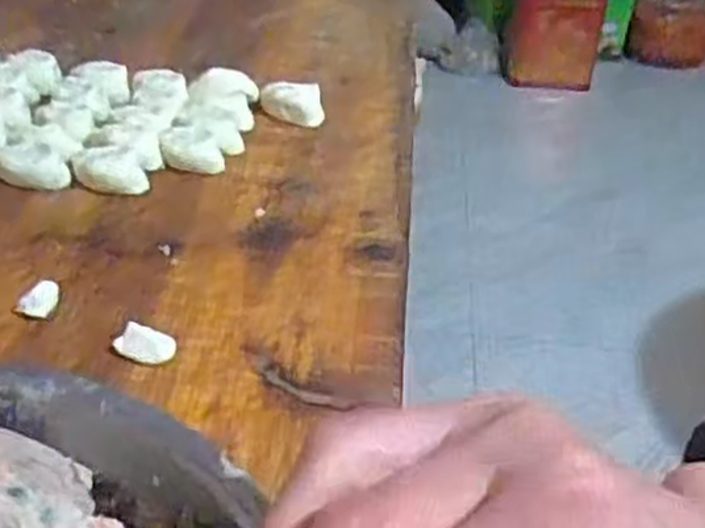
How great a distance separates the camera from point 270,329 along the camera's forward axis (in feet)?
1.63

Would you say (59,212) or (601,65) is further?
(601,65)

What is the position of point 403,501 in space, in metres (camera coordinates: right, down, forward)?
(0.012, 0.055, 0.221)

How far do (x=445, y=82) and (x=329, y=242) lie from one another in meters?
2.16

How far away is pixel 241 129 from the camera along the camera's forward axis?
66.6cm

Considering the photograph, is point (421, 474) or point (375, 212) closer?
point (421, 474)

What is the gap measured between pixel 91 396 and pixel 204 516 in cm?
5.8

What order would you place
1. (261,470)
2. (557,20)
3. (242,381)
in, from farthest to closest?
(557,20)
(242,381)
(261,470)

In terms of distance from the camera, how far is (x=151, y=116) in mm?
648

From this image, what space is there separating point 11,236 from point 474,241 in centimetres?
153.1

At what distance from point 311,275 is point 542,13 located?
85.59 inches

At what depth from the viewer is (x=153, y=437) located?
1.043ft

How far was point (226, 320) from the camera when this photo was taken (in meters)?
0.50

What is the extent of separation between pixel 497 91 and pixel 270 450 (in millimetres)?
2290

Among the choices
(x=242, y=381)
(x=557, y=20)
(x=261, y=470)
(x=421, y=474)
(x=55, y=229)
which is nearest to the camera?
(x=421, y=474)

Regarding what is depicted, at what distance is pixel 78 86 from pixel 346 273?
10.61 inches

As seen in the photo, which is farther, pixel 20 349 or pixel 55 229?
pixel 55 229

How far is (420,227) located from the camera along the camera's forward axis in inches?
78.88

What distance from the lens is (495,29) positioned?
2.54 m

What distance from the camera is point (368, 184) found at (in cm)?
62.7

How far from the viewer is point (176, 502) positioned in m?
0.32

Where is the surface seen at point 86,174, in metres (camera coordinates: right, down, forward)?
(-0.173, -0.058, 0.601)

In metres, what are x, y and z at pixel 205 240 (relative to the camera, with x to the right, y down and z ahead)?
(-0.088, -0.014, 0.560)
